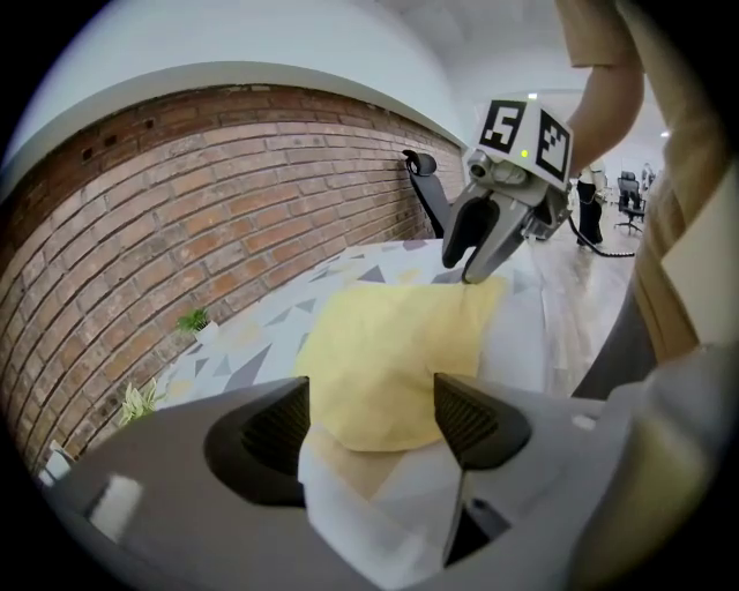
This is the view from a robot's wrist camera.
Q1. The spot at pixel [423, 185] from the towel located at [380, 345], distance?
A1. About 36.8 in

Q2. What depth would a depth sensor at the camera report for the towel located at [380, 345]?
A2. About 7.8 in

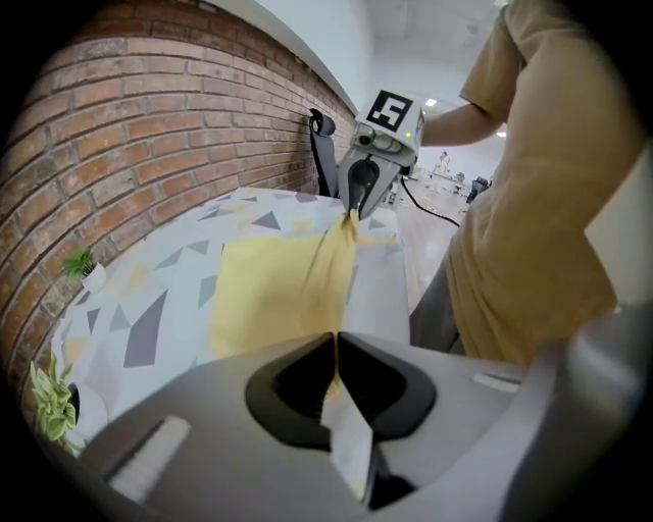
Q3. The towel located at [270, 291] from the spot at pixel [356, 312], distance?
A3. About 4.5 in

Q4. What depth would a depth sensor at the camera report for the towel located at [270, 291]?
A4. About 7.6 in

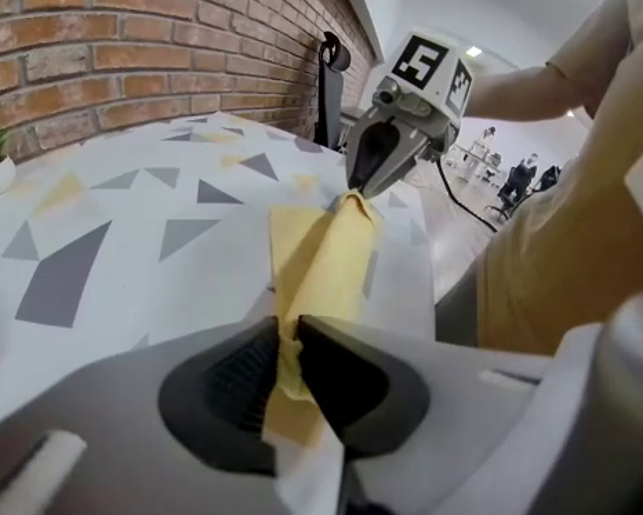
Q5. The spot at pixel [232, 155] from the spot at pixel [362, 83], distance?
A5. About 94.7 in

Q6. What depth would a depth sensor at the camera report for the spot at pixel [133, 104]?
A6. About 9.1 in

